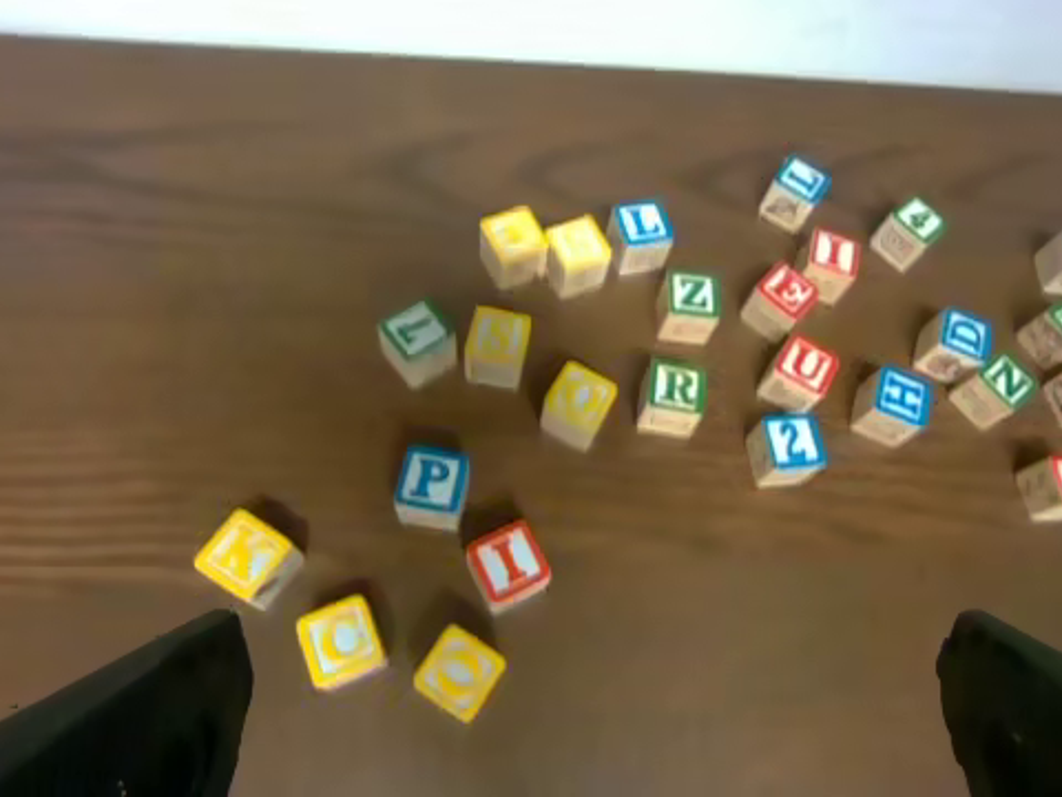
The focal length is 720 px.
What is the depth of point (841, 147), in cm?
51.4
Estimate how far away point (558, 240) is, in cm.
40.5
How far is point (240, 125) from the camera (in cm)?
44.4
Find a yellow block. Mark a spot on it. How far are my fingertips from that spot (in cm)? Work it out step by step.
Where the fingertips would meet: pixel (581, 653), depth ≈ 9.5 cm
Yellow block: pixel (341, 643), depth ≈ 30.3 cm
Ahead = object depth - fingertip depth = 30.3 - 9.5 = 20.8 cm
Right of the fingertips ≈ -10.4 cm
Down from the fingertips ≈ 7.0 cm
Straight-line distance = √(ahead² + right² + down²) = √(20.8² + (-10.4)² + 7.0²) = 24.3 cm
